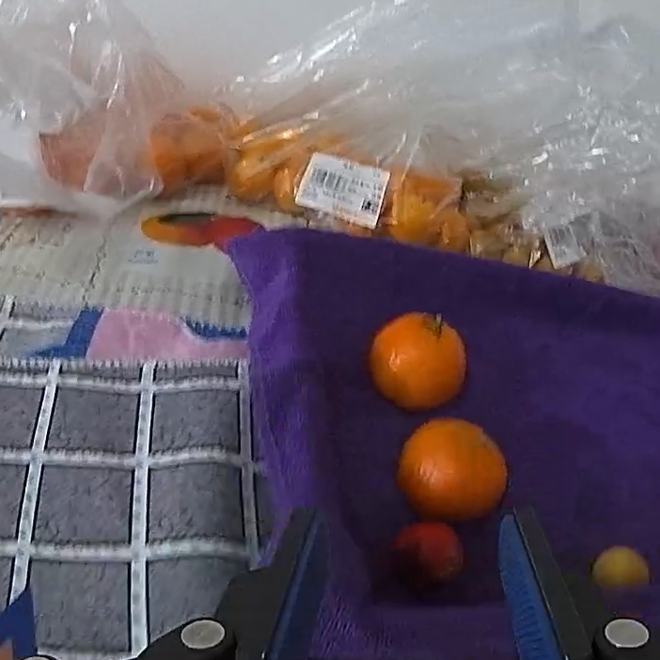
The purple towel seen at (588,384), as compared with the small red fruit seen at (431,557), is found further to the right in the image.
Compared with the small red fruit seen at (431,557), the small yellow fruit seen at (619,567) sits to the right in the photo.
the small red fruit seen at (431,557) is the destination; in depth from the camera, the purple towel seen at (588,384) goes closer
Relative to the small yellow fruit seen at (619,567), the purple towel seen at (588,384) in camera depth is farther.
